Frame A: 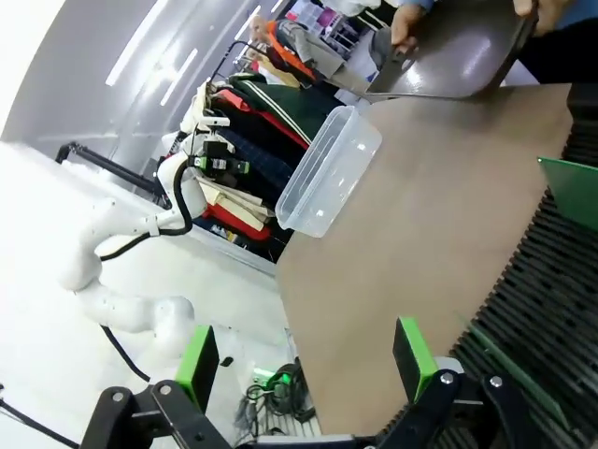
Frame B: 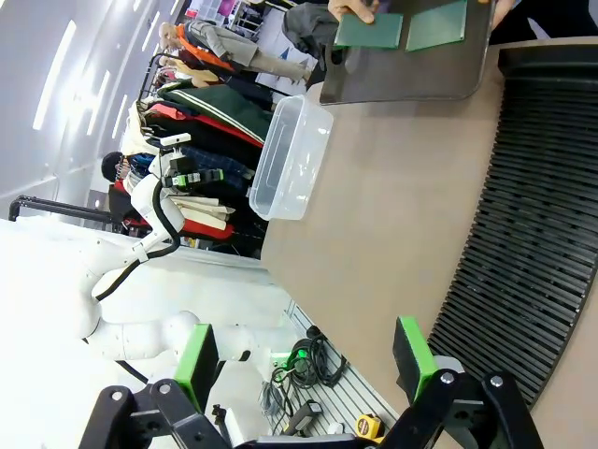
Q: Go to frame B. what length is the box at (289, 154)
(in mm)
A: 301 mm
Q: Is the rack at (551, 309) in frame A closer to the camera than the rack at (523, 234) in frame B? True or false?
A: true
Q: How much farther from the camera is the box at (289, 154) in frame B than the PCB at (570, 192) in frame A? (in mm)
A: 574 mm
